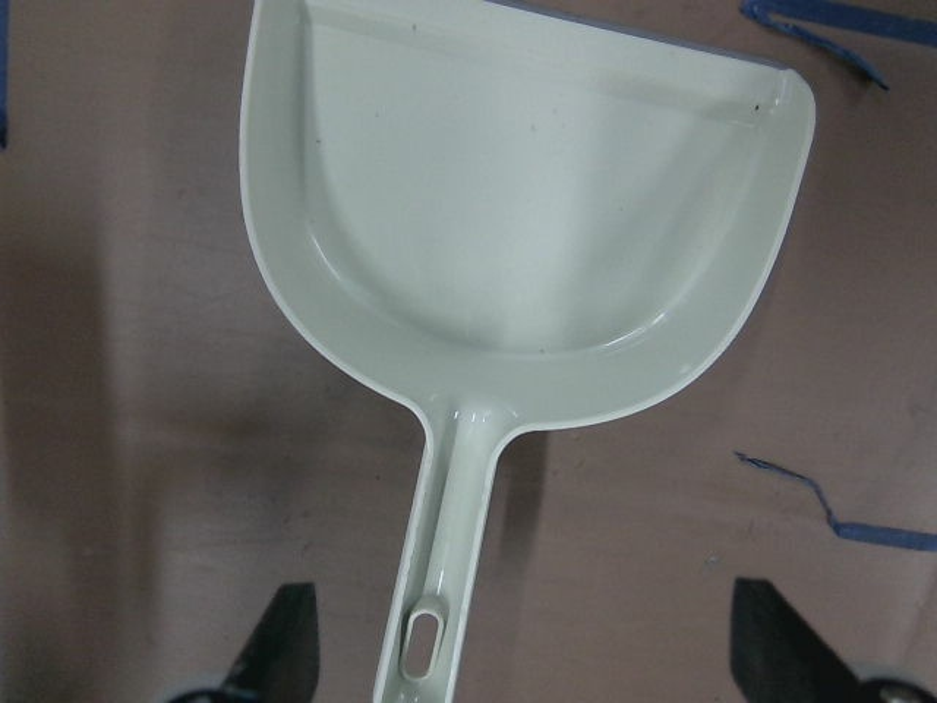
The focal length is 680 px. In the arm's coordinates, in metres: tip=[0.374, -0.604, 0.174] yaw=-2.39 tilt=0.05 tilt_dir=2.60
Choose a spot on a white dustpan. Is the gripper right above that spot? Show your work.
White dustpan: at (519, 213)
Going straight down, the gripper lands at: (498, 455)
Error right in the image ≈ 0.014 m
Error up in the image ≈ 0.096 m
Image right, in the arm's axes = (cos(yaw), sin(yaw)) = (cos(-2.39), sin(-2.39)) = (-0.731, -0.683)
Image up, in the arm's axes = (-sin(yaw), cos(yaw)) = (0.683, -0.731)
Move = error right × image right + error up × image up = 0.014 × (-0.731, -0.683) + 0.096 × (0.683, -0.731) = (0.055, -0.080) m
Goal = tip + move = (0.374, -0.604) + (0.055, -0.080) = (0.429, -0.684) m
Distance to move = √(0.055² + (-0.080)²) = 0.097 m
Lined up (within 0.02 m)? 0.097 ≥ 0.02, so no
